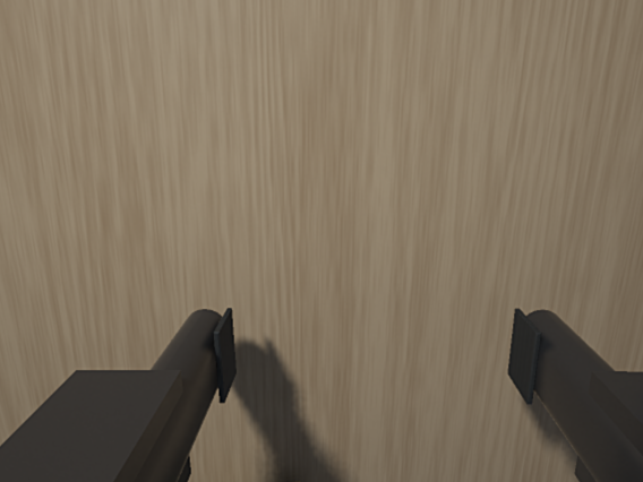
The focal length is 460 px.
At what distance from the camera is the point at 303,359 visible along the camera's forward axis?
0.515ft

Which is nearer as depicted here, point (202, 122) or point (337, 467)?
point (202, 122)

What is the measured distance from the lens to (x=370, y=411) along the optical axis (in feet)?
0.534

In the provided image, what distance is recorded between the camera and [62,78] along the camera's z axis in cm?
13.2

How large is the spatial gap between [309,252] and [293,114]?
0.043 meters

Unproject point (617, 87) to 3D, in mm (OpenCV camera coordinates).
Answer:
(86, -45, 129)

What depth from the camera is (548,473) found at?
0.170 metres

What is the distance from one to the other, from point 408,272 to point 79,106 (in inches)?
4.35

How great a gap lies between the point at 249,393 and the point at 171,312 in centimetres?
3.9

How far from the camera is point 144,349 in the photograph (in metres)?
0.157

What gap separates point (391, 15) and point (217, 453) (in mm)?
157

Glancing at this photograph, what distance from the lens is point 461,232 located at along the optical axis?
14.3 cm

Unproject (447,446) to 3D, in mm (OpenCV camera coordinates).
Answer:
(46, 75, 167)

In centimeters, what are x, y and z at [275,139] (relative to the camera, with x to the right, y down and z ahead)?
(-1.4, -3.0, 13.5)

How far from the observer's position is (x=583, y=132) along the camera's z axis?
5.25 inches

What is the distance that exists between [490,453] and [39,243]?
0.562 ft

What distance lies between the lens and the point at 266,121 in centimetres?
13.4

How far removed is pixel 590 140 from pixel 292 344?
114 millimetres

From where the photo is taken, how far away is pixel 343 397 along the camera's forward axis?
0.161 meters
